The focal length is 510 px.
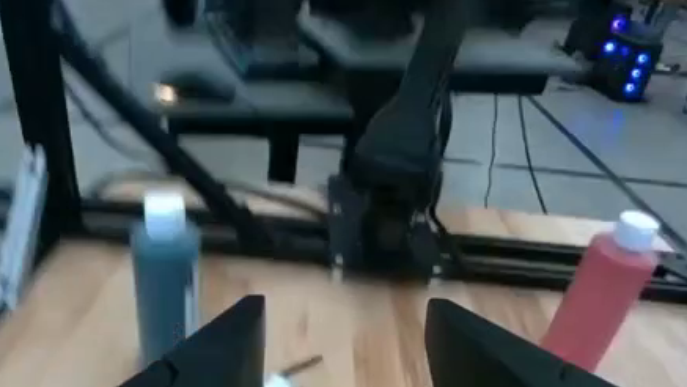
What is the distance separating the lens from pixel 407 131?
0.509m

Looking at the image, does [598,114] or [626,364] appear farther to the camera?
[598,114]

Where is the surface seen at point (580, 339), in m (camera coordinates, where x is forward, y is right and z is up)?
(0.454, 0.205, -0.127)

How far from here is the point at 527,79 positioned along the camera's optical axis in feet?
3.148

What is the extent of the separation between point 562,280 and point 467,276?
0.354 ft

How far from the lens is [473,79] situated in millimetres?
929

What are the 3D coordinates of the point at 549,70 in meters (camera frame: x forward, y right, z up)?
(0.962, 0.364, 0.218)

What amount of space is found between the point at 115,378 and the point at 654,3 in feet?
17.835

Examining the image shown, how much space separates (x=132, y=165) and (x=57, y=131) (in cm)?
19.3

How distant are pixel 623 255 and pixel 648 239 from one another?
21 mm

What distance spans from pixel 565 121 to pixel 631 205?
46.51 inches

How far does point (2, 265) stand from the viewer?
1.495ft

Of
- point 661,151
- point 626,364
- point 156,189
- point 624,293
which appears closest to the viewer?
point 624,293

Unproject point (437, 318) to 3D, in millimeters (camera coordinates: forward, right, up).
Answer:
(99, 18, -24)

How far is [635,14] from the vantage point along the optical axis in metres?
4.793

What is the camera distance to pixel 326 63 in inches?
36.22

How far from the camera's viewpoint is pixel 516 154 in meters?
3.214

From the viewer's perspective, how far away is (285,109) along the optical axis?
80.8cm

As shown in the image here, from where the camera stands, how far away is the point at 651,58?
438.8cm

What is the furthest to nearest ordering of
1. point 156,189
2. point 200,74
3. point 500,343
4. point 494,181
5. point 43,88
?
point 494,181 > point 200,74 > point 156,189 > point 43,88 > point 500,343

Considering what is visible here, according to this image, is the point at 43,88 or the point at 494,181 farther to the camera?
the point at 494,181

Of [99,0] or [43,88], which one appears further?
[99,0]

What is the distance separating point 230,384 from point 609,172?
346.5 cm
